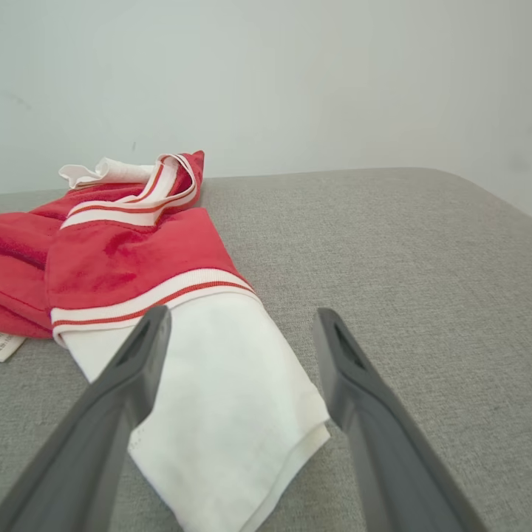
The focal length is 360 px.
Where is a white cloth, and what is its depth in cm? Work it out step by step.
Location: (226, 440)
Endpoints: (140, 470), (297, 361)
Apparent size = √((297 − 140)² + (470 − 361)²) = 191 px
Actual size ≈ 7.8 cm
Distance = focal length × actual size / apparent size = 360 × 7.8 / 191 = 14.7 cm
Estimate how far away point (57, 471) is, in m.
0.058
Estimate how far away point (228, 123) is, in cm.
59.7
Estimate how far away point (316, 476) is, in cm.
14.9
